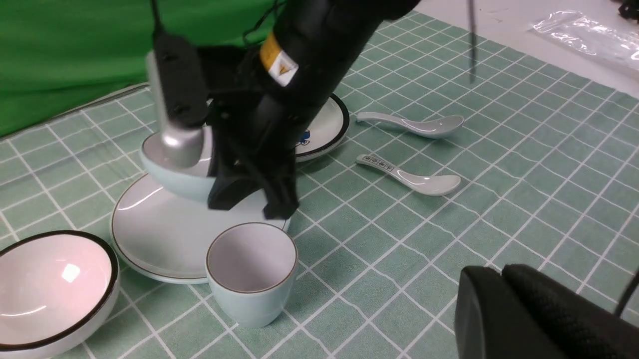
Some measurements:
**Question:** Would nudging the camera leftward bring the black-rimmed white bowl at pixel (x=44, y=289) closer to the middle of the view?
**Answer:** yes

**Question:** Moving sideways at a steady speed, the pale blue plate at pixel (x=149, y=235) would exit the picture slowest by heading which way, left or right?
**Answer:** right

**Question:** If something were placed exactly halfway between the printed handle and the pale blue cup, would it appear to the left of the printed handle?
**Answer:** yes

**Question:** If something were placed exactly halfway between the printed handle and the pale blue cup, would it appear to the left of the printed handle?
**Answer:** yes

